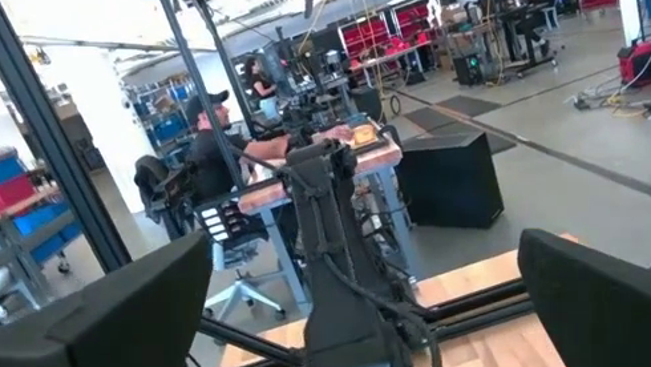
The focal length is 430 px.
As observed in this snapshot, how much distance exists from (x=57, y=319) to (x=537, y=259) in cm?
9.6

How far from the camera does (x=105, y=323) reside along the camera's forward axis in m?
0.06

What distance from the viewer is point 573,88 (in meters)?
4.77

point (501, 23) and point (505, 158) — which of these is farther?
point (501, 23)

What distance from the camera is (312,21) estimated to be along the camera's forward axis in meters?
5.11

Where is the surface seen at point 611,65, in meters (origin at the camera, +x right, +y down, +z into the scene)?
(3.370, -1.383, 4.912)

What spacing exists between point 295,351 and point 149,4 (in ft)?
15.54

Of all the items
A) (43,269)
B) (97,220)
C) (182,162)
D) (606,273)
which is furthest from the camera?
(43,269)

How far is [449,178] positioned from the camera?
2655mm

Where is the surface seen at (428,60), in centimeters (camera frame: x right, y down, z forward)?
(143.6, -171.3, 590.6)

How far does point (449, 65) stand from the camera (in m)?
6.01

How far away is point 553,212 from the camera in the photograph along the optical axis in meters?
2.56

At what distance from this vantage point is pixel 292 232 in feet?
7.09

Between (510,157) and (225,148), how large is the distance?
2555mm

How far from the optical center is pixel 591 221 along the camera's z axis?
2.35m

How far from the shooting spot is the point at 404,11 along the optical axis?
536.1 cm

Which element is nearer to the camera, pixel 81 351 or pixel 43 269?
pixel 81 351

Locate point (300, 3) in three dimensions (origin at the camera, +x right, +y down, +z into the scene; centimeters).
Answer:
(-28.6, -211.8, 499.2)

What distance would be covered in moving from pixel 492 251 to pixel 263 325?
1.33 metres

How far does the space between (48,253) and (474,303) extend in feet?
12.63

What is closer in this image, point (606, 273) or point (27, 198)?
point (606, 273)

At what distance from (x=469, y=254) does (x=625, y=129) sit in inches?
78.81

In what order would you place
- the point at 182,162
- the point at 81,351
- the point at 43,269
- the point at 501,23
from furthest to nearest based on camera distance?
the point at 501,23 → the point at 43,269 → the point at 182,162 → the point at 81,351
